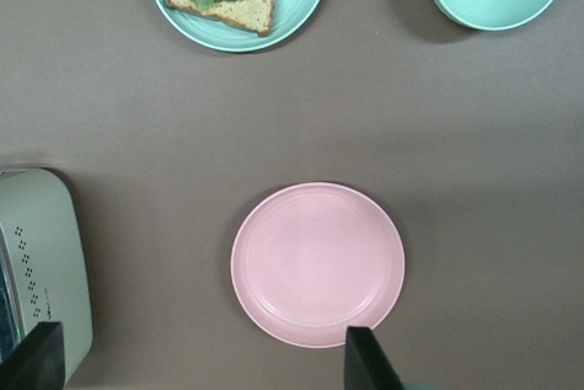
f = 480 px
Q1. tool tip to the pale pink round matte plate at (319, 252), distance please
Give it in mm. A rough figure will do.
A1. The distance from the fingertips to the pale pink round matte plate at (319, 252) is 416 mm.

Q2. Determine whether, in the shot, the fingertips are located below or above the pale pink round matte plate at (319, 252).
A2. The fingertips appear below the pale pink round matte plate at (319, 252) in the shot.

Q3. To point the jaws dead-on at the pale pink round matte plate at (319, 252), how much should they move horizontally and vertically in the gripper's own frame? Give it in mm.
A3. The in-plane displacement from the gripper axis to the pale pink round matte plate at (319, 252) amounts to 108 mm to the right and 69 mm down.

